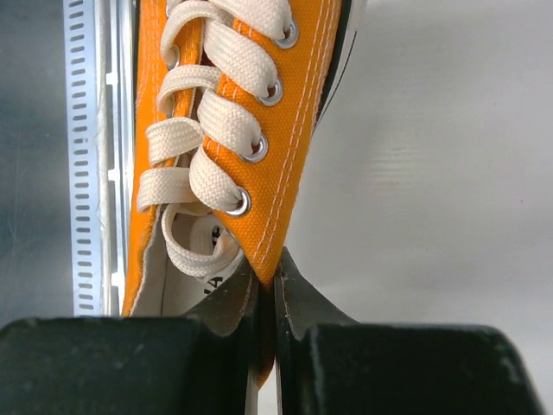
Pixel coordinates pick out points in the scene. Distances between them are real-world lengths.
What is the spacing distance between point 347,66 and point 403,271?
6.05 inches

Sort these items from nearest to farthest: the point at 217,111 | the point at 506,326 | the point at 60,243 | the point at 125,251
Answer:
1. the point at 217,111
2. the point at 506,326
3. the point at 125,251
4. the point at 60,243

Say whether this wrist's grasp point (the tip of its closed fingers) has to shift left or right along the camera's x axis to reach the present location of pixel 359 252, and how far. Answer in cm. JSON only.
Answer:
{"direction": "right", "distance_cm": 6.4}

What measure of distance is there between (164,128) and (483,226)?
21.1 cm

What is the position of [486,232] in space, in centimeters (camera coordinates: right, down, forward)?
(13.8, 1.4, 22.1)

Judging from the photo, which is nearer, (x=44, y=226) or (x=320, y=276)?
(x=320, y=276)

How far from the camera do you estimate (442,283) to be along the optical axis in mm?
230

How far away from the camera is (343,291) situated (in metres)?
0.253

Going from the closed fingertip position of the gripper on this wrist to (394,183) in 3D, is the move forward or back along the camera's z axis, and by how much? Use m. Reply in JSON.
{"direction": "forward", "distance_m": 0.089}

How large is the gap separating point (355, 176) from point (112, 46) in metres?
0.256

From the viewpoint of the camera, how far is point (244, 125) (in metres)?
0.093

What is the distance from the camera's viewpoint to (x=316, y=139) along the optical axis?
10.07 inches

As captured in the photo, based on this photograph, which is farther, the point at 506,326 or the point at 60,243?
the point at 60,243

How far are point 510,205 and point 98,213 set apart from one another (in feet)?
1.114

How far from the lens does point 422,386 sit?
0.098ft

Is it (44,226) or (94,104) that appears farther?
(44,226)

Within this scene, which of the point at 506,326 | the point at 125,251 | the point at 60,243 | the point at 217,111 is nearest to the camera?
the point at 217,111

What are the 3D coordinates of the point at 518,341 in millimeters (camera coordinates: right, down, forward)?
(156, 85, 217)

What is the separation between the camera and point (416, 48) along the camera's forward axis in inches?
9.08

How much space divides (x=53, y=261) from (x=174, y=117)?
1.068 ft

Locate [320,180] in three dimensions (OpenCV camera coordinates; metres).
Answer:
(0.034, -0.023, 0.256)

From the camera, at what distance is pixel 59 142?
1.109ft

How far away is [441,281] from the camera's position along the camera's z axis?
0.230 meters

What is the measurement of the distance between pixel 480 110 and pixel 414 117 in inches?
1.61

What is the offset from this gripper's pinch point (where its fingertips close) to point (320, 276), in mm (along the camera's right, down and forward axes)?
(37, 30, 109)

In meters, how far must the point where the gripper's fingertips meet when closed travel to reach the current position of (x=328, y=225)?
0.115

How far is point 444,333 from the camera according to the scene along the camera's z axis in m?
0.033
